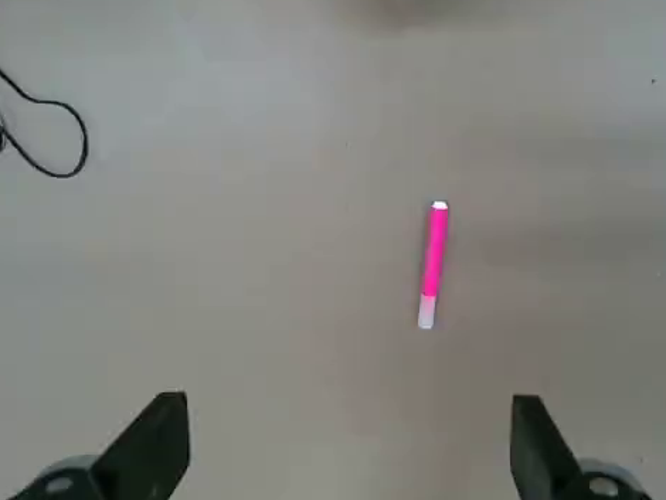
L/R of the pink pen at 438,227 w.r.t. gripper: right
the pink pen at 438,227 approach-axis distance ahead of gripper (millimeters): 396
